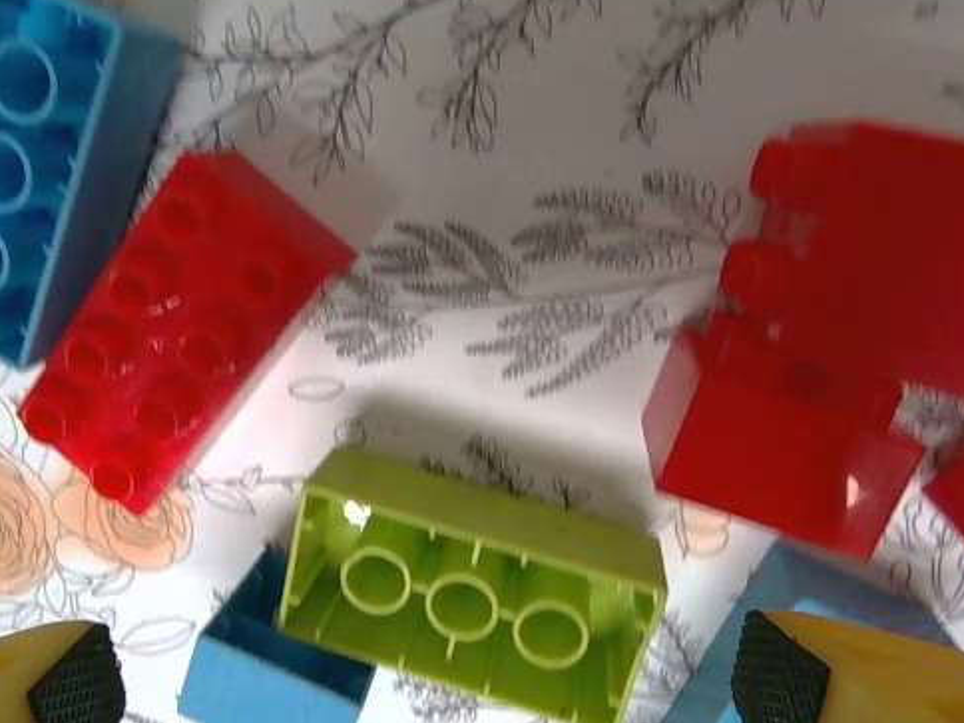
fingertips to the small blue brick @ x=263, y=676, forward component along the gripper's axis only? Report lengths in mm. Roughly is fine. 32
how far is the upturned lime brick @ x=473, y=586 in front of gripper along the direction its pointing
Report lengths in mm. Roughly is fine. 45
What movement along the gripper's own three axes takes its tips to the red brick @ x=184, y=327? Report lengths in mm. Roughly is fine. left: 42, up: 18, forward: 57
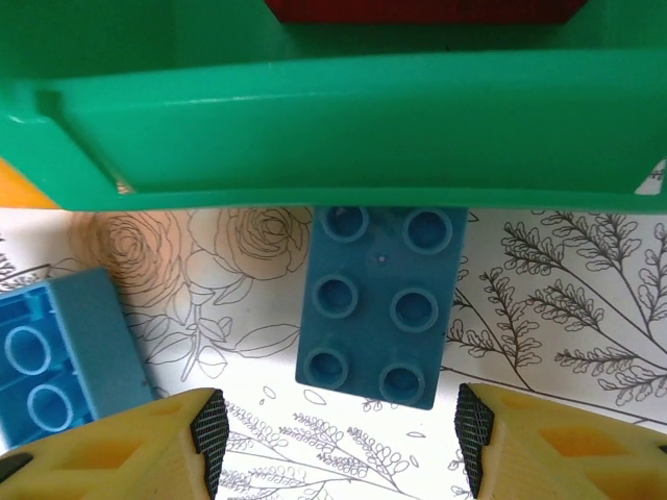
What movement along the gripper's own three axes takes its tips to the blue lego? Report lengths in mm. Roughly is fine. right: 8, up: 25, forward: 3
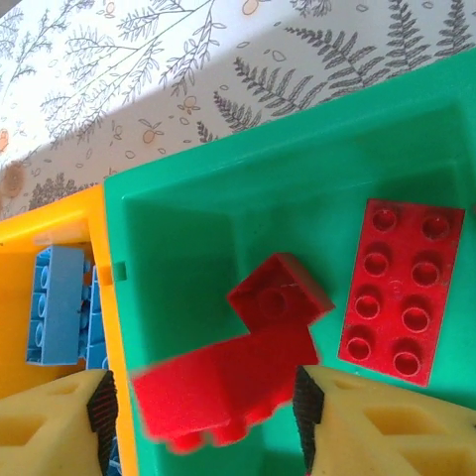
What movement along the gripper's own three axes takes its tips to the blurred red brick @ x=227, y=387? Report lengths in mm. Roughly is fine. right: 6, down: 5, forward: 4
